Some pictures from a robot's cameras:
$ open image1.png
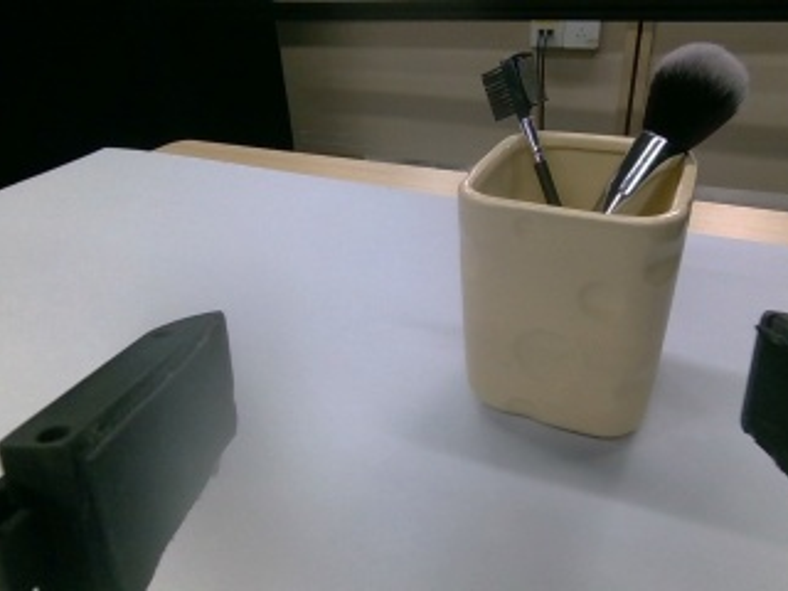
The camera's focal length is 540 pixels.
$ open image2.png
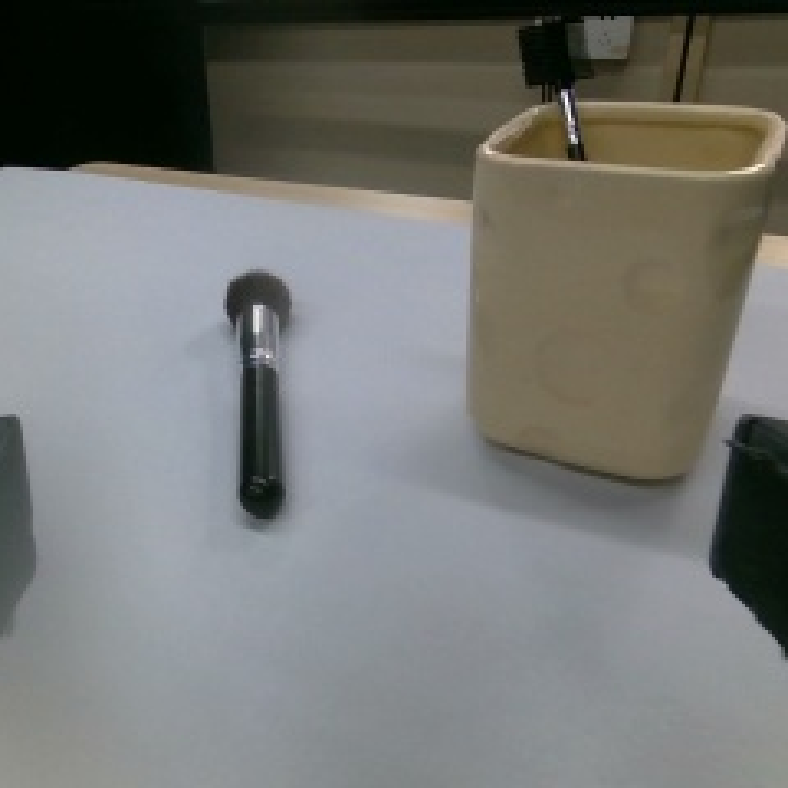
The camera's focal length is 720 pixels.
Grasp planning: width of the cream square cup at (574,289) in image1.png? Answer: approximately 3.0 inches
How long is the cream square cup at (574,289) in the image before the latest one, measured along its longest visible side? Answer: approximately 5.0 inches
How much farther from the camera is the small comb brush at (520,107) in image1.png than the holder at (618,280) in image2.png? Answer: 1.3 inches
